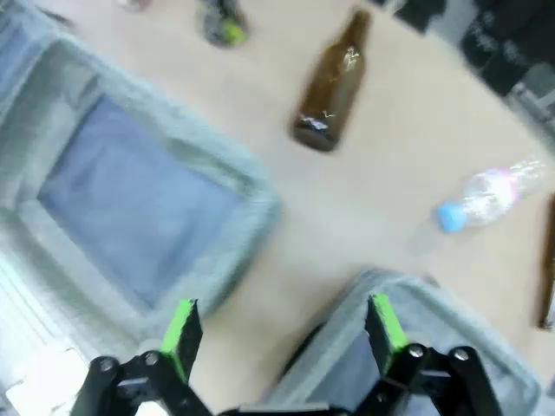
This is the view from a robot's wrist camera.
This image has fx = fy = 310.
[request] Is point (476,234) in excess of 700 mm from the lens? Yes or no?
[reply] No
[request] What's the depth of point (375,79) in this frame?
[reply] 35 cm
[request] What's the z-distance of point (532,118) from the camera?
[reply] 130 cm
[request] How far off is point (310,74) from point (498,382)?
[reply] 46 cm
